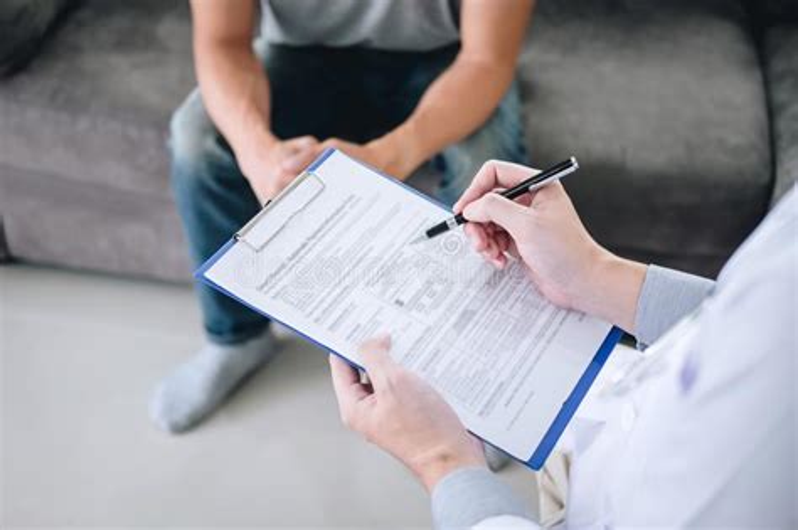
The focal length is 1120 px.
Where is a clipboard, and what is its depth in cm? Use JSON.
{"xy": [312, 194], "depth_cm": 91.3}
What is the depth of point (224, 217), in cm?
114.6
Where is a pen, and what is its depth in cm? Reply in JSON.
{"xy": [509, 194], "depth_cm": 87.6}
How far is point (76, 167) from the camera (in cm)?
124.2
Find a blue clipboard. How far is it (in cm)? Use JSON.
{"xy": [568, 401], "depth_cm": 81.7}
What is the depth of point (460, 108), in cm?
112.0
